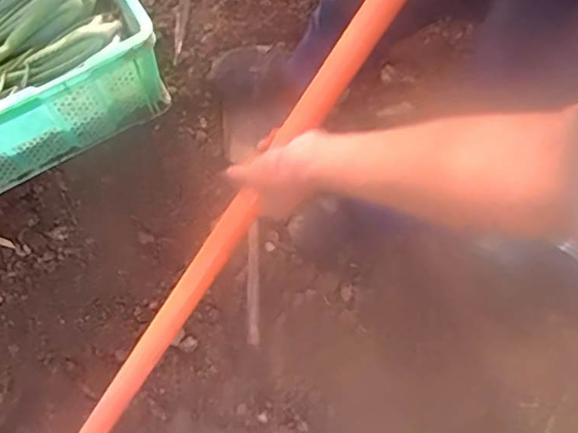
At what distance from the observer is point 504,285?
131.4cm

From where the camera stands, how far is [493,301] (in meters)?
1.311

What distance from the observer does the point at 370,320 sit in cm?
126.3

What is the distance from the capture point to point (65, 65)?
101.6cm

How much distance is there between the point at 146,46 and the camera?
926 mm

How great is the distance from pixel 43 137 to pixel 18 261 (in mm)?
303

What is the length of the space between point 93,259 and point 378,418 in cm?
66.3

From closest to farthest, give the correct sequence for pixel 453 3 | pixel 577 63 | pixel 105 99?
1. pixel 577 63
2. pixel 453 3
3. pixel 105 99

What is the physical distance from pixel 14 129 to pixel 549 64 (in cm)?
81.5

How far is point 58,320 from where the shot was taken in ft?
3.838

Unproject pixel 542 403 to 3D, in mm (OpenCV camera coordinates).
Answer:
(491, 366, 1276)

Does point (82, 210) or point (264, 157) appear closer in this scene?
point (264, 157)

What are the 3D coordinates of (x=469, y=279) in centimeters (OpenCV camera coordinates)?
(37.0, 12.7, 130.6)

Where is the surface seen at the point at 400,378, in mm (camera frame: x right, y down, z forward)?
(217, 326, 1261)

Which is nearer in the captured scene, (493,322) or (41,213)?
(41,213)

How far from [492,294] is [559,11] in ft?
2.813

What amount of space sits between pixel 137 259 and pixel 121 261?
35 mm

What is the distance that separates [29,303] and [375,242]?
744mm

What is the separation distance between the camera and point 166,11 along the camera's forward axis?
4.084 feet

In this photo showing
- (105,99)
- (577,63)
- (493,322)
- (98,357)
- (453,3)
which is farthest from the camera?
(493,322)

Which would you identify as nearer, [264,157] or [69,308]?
[264,157]

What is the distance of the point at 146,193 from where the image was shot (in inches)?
47.49

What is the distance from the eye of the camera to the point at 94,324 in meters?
1.172
